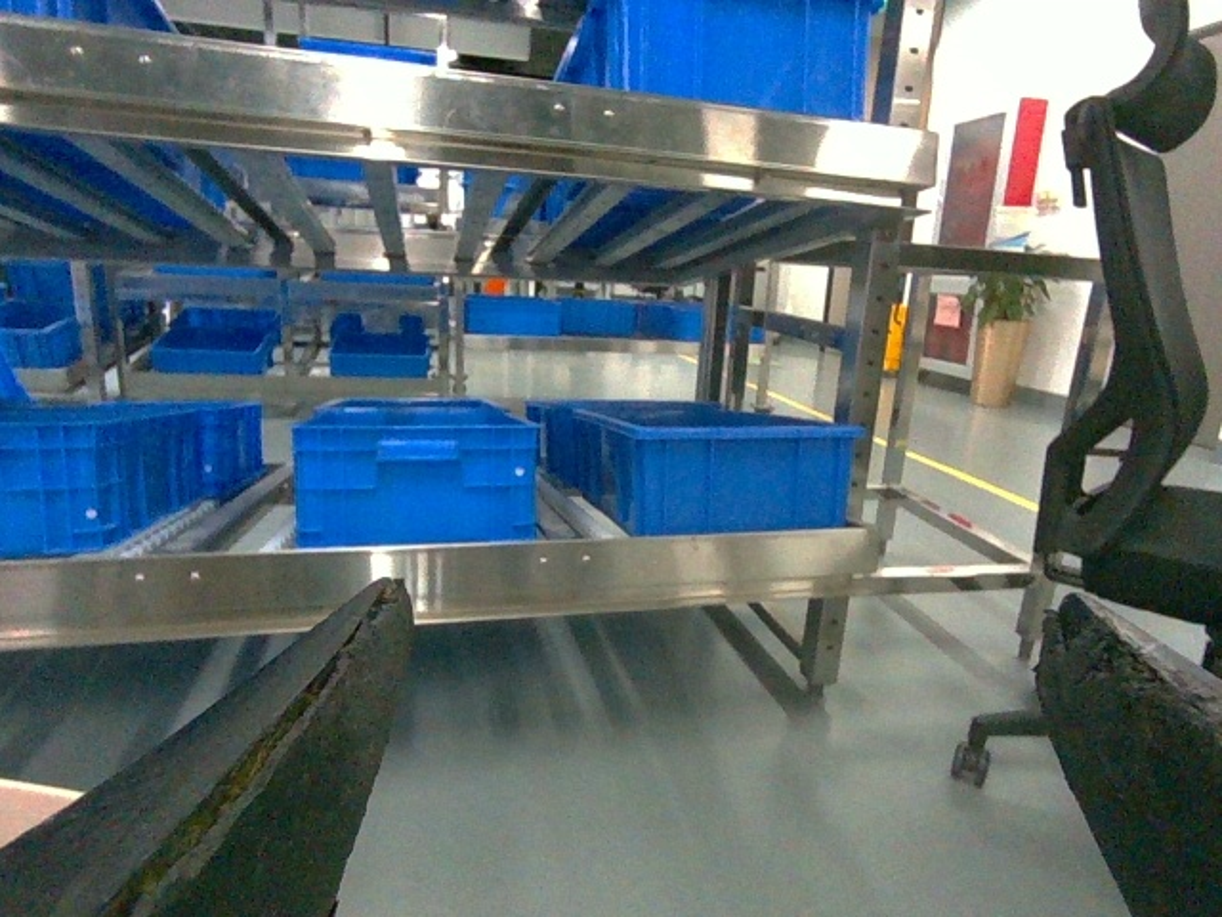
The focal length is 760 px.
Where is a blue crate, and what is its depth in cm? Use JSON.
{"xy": [430, 469], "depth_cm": 100.7}
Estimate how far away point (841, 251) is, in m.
1.322
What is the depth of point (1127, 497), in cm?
98.6
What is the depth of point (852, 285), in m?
1.186
